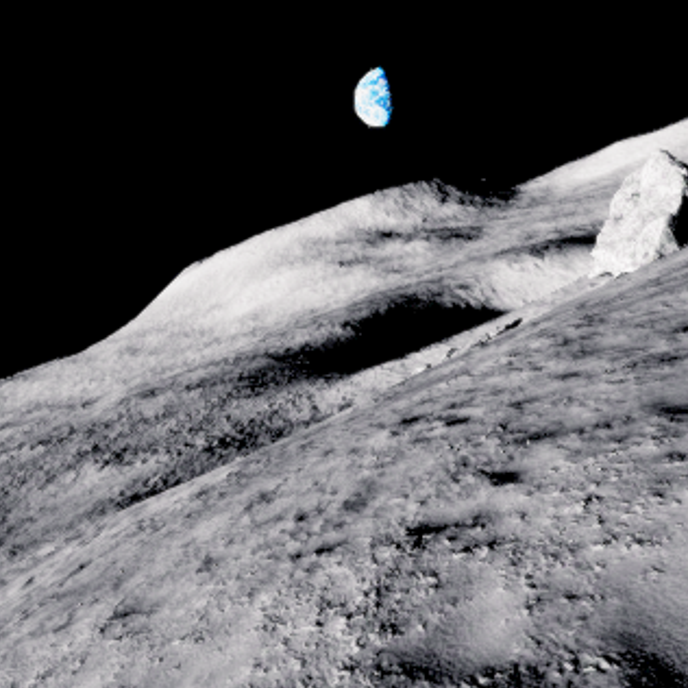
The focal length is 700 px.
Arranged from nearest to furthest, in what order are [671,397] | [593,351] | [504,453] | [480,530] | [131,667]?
[480,530]
[131,667]
[671,397]
[504,453]
[593,351]

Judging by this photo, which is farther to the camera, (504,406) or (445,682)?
(504,406)

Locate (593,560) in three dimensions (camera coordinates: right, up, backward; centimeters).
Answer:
(177, -148, -504)

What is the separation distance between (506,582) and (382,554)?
1794mm

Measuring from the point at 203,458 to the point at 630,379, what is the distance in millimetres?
63842

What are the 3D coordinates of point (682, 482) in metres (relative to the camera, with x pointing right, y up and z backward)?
(2.68, -1.07, -5.50)

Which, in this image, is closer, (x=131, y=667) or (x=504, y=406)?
(x=131, y=667)

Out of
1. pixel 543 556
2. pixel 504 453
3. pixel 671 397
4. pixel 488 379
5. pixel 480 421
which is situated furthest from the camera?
pixel 488 379

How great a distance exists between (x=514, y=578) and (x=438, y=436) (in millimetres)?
5526

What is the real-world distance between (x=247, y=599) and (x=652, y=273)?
22.4 metres

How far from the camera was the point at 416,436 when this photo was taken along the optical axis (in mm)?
11652

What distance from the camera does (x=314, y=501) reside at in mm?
10370

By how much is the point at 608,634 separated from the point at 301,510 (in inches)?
251

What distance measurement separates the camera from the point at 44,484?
8596cm

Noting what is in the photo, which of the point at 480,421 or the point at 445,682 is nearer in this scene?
the point at 445,682

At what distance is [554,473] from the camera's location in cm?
693

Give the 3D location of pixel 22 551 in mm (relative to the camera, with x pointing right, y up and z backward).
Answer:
(-21601, -13598, -53816)

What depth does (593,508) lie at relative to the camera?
5.79 metres

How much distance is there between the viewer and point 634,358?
33.5 ft

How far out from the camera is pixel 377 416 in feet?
55.7

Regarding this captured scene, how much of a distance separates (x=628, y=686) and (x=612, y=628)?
1.72 feet

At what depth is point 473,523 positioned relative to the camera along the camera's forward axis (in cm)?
662

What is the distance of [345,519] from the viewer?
8.68 metres
